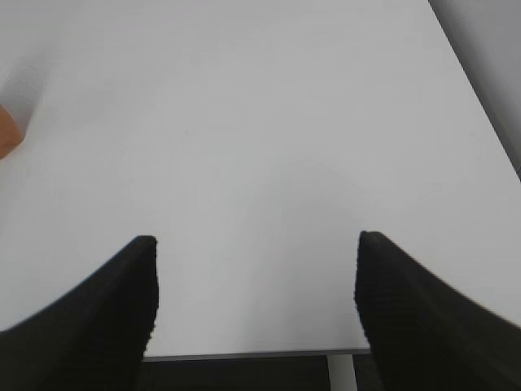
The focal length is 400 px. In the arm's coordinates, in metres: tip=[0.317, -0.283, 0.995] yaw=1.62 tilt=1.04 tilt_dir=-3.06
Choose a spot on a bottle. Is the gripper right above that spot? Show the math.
Bottle: at (6, 131)
Where the gripper would land: (267, 387)
Error right in the image ≈ -0.272 m
Error up in the image ≈ 0.246 m
Image right, in the arm's axes = (cos(yaw), sin(yaw)) = (cos(1.62), sin(1.62)) = (-0.049, 0.999)
Image up, in the arm's axes = (-sin(yaw), cos(yaw)) = (-0.999, -0.049)
Move = error right * image right + error up * image up = -0.272 * (-0.049, 0.999) + 0.246 * (-0.999, -0.049) = (-0.232, -0.284) m
Target = tip + move = (0.317, -0.283) + (-0.232, -0.284) = (0.085, -0.567) m
Distance to move = sqrt((-0.232)^2 + (-0.284)^2) = 0.367 m
Lined up (within 0.02 m)? 0.367 >= 0.02, so no
